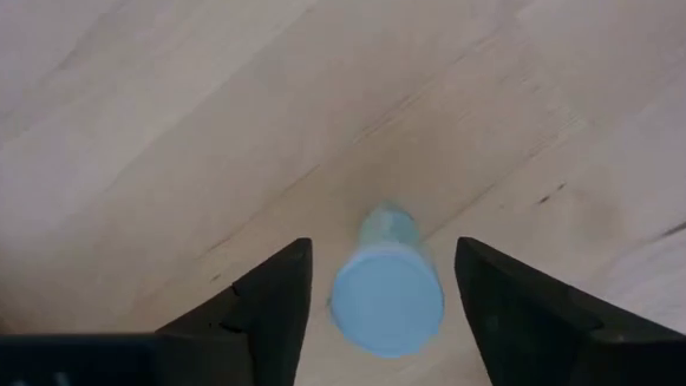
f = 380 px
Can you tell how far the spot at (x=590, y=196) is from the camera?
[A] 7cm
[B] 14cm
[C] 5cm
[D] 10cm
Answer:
[B]
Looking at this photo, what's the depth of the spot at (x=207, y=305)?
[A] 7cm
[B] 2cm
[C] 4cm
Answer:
[A]
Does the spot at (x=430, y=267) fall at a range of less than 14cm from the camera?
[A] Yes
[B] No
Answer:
[A]
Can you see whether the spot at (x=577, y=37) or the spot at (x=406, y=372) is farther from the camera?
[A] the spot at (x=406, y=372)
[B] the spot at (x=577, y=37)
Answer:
[A]
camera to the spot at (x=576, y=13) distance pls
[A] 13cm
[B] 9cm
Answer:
[A]
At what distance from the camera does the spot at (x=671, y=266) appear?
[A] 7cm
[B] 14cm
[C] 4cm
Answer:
[B]
